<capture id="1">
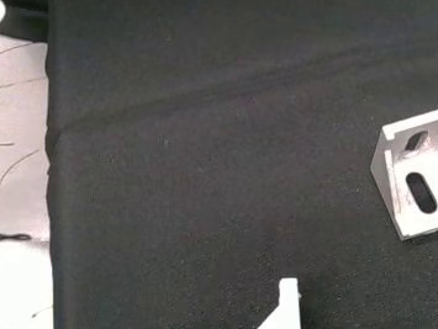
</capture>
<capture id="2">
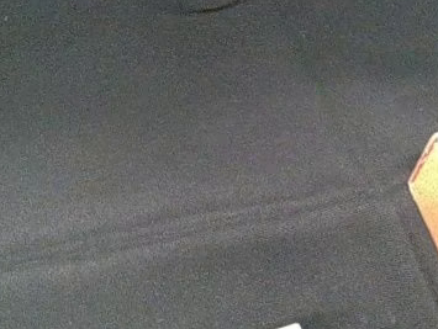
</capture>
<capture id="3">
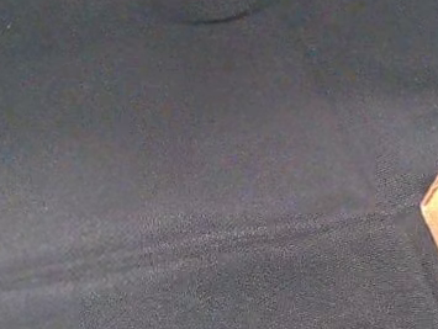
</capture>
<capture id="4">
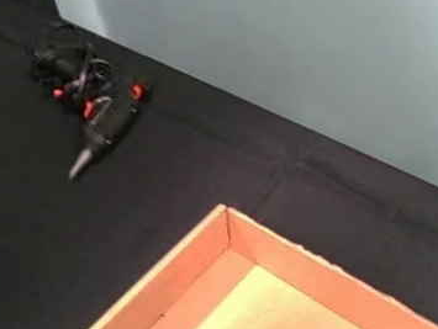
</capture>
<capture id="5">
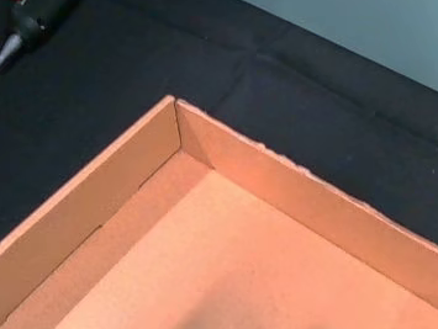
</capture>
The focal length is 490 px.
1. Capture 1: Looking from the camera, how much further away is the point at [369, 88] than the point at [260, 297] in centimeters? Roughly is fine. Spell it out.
Four centimetres.
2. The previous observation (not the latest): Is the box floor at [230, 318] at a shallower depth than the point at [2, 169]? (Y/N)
Y.
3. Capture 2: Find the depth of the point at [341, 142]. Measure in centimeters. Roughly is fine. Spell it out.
Twenty-five centimetres.
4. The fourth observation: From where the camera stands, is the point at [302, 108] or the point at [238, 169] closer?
The point at [238, 169].
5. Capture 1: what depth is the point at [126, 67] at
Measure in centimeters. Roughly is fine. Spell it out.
Twenty-nine centimetres.
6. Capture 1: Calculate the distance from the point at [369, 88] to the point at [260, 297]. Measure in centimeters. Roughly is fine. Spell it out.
Thirteen centimetres.
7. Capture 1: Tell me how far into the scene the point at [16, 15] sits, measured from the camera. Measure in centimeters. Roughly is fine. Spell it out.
One hundred thirty centimetres.
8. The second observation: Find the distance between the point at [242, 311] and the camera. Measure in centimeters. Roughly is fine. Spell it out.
Twenty centimetres.
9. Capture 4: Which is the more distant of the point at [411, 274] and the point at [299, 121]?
The point at [299, 121].
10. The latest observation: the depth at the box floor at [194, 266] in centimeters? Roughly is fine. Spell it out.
Twenty-four centimetres.
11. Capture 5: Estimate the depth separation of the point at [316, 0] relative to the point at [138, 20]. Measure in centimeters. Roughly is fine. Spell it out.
Thirty-one centimetres.
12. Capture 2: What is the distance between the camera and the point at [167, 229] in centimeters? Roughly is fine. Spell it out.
Twenty-two centimetres.
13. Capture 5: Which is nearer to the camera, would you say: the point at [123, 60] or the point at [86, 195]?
The point at [86, 195].
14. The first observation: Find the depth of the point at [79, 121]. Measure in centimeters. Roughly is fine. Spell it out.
Twenty-eight centimetres.
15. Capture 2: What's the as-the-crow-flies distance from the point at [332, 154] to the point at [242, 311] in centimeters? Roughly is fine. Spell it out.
Nine centimetres.
